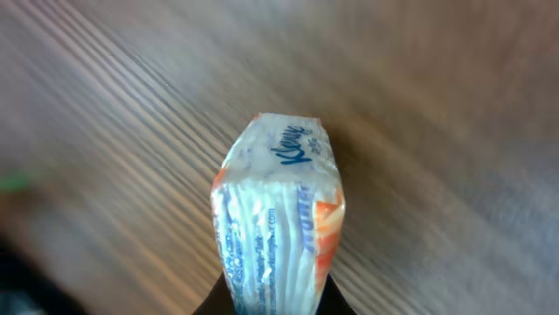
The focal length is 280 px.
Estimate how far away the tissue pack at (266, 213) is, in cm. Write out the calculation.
Physical size ≈ 2.9 cm
Endpoints: (212, 213), (344, 213)
Size in the image = 344 - 212 = 132 px
Depth = focal length · physical size / size in the image = 280 · 2.9 / 132 = 6.2 cm
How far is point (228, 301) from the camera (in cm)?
6.0
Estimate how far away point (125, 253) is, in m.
0.188
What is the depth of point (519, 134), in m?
0.088
